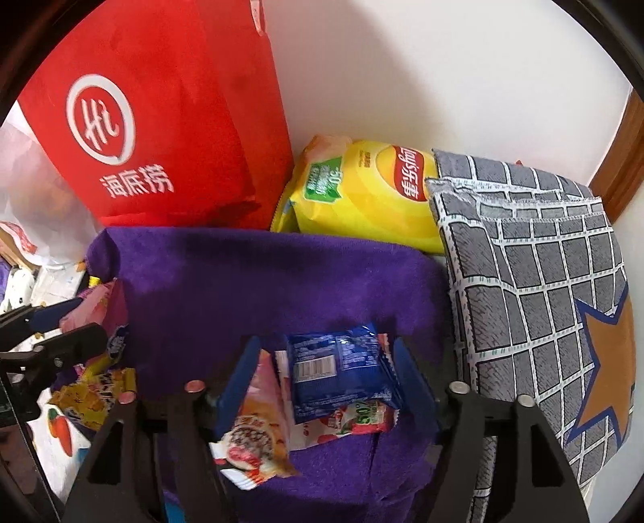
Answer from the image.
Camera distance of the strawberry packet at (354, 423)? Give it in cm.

12.6 centimetres from the camera.

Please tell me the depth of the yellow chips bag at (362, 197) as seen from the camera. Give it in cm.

18.2 centimetres from the camera.

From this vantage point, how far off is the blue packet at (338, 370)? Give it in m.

It's 0.121 metres away.

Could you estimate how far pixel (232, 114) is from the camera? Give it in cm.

Roughly 10.4 centimetres.

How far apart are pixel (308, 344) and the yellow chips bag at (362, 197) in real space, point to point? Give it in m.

Best guess: 0.115 metres.

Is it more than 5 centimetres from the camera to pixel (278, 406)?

Yes.

